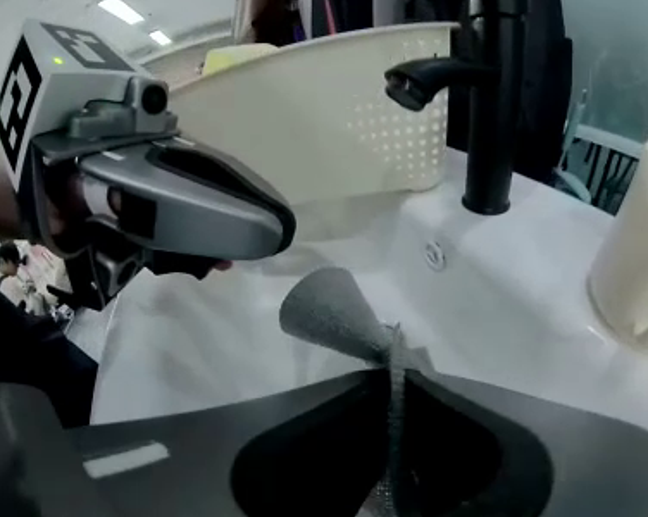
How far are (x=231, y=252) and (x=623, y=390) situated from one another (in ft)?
0.70

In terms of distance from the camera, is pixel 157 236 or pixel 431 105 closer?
pixel 157 236

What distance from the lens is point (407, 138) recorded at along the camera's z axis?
0.656ft

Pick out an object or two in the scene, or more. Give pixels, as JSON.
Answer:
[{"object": "cloth", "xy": [328, 311]}]

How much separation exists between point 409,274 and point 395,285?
0.04 metres

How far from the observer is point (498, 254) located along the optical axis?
0.529 feet

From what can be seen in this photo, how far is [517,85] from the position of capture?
0.405 ft

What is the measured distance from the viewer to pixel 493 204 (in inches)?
7.27

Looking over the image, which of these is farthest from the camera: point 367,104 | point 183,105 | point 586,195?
point 586,195

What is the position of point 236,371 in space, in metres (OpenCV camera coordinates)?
(-0.101, 0.125, 0.291)

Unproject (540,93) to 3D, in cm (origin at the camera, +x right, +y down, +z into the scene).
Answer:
(31.3, -25.5, 26.1)

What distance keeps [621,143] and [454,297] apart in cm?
94.1

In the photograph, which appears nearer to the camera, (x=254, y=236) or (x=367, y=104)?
(x=254, y=236)

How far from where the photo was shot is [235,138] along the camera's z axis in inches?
8.95

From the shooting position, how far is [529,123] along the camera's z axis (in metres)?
0.29

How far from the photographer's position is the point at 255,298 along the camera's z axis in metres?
0.36

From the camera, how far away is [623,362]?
0.08 metres

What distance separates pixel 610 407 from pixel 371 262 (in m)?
0.29
